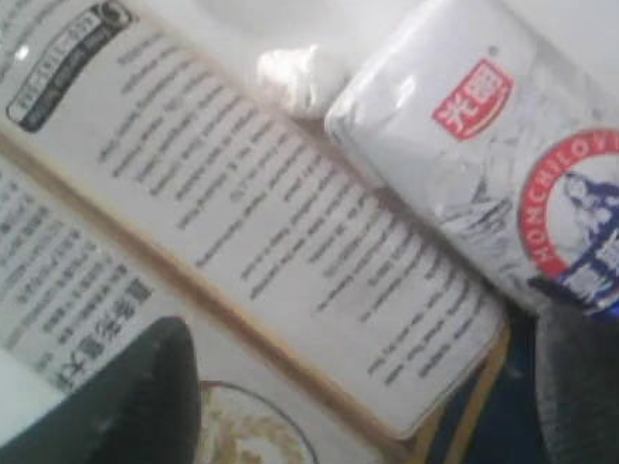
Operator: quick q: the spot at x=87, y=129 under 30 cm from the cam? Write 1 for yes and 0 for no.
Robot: 1
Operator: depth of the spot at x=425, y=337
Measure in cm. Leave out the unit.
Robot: 15.9
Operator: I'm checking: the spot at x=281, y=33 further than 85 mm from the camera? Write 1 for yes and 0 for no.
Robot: 1
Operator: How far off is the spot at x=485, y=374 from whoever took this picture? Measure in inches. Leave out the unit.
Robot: 6.2
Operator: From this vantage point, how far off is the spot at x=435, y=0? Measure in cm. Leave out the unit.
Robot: 13.9
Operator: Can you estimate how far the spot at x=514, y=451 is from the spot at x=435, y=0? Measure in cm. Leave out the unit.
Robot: 10.1
